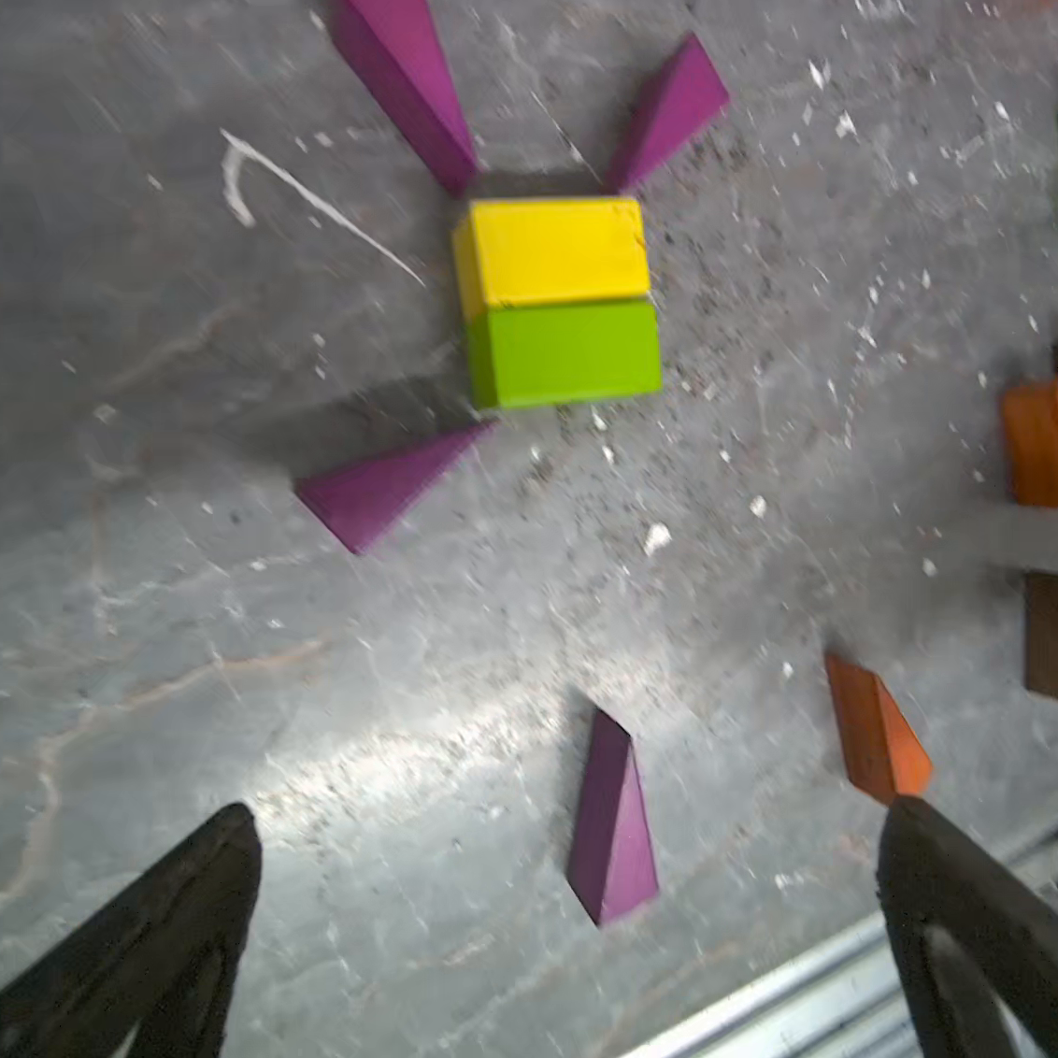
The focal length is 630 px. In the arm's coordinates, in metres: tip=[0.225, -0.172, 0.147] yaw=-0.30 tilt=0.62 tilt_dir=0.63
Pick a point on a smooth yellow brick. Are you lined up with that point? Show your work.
Smooth yellow brick: pixel (550, 250)
Spot straight below the gripper: (418, 651)
Offset right in the picture ≈ 0.035 m
Offset up in the picture ≈ 0.123 m
Picture right, in the arm's axes = (cos(yaw), sin(yaw)) = (cos(-0.30), sin(-0.30)) = (0.955, -0.296)
Picture up, in the arm's axes = (-sin(yaw), cos(yaw)) = (0.296, 0.955)
Move = offset right × picture right + offset up × picture up = 0.035 × (0.955, -0.296) + 0.123 × (0.296, 0.955) = (0.070, 0.107) m
Target = tip + move = (0.225, -0.172) + (0.070, 0.107) = (0.295, -0.065) m
Length of the move = √(0.070² + 0.107²) = 0.128 m
Lined up (within 0.02 m)? 0.128 ≥ 0.02, so no
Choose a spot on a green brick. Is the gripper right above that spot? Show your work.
Green brick: pixel (564, 355)
Spot straight below the gripper: (418, 651)
Offset right in the picture ≈ 0.041 m
Offset up in the picture ≈ 0.092 m
Picture right, in the arm's axes = (cos(yaw), sin(yaw)) = (cos(-0.30), sin(-0.30)) = (0.955, -0.296)
Picture up, in the arm's axes = (-sin(yaw), cos(yaw)) = (0.296, 0.955)
Move = offset right × picture right + offset up × picture up = 0.041 × (0.955, -0.296) + 0.092 × (0.296, 0.955) = (0.066, 0.076) m
Target = tip + move = (0.225, -0.172) + (0.066, 0.076) = (0.291, -0.096) m
Length of the move = √(0.066² + 0.076²) = 0.101 m
Lined up (within 0.02 m)? 0.101 ≥ 0.02, so no
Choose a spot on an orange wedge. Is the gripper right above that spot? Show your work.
Orange wedge: pixel (877, 729)
Spot straight below the gripper: (418, 651)
Offset right in the picture ≈ 0.192 m
Offset up in the picture ≈ -0.044 m
Picture right, in the arm's axes = (cos(yaw), sin(yaw)) = (cos(-0.30), sin(-0.30)) = (0.955, -0.296)
Picture up, in the arm's axes = (-sin(yaw), cos(yaw)) = (0.296, 0.955)
Move = offset right × picture right + offset up × picture up = 0.192 × (0.955, -0.296) + (-0.044) × (0.296, 0.955) = (0.170, -0.099) m
Target = tip + move = (0.225, -0.172) + (0.170, -0.099) = (0.395, -0.271) m
Length of the move = √(0.170² + (-0.099)²) = 0.197 m
Lined up (within 0.02 m)? 0.197 ≥ 0.02, so no
